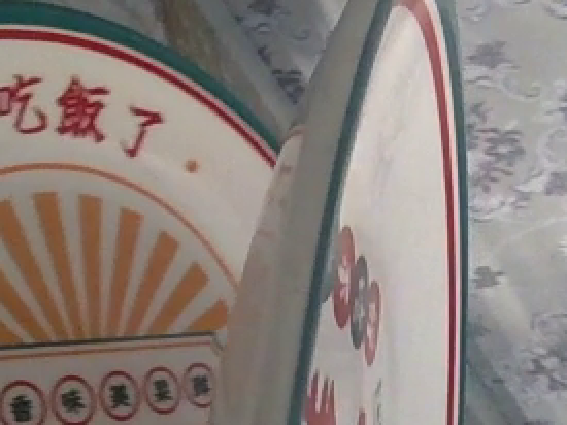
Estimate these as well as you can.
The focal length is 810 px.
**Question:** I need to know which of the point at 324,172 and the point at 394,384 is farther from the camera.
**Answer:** The point at 394,384

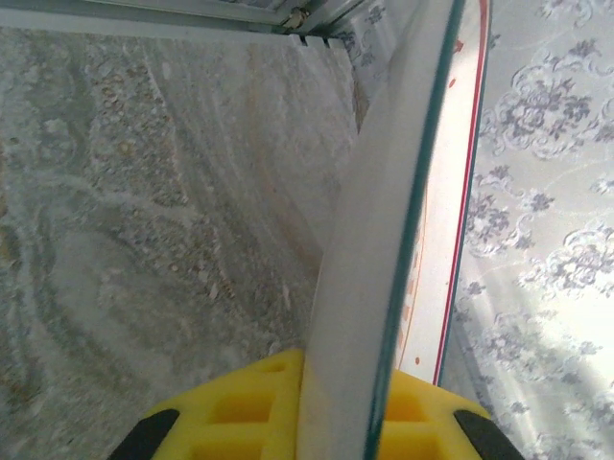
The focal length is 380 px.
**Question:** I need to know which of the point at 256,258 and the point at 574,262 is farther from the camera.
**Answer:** The point at 574,262

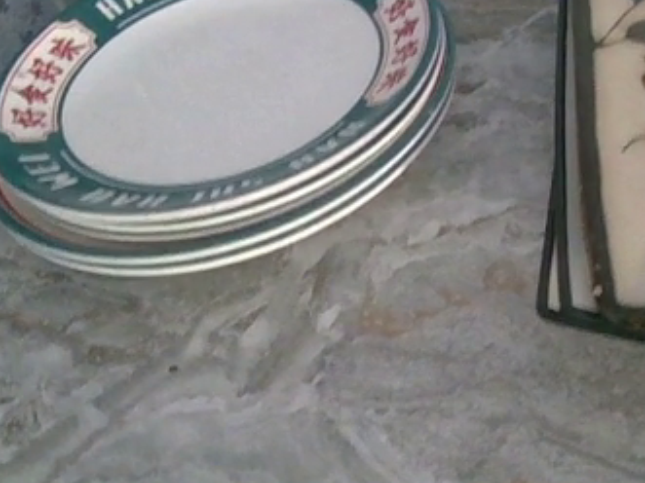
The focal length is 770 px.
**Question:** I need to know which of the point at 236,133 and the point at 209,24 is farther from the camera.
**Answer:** The point at 209,24

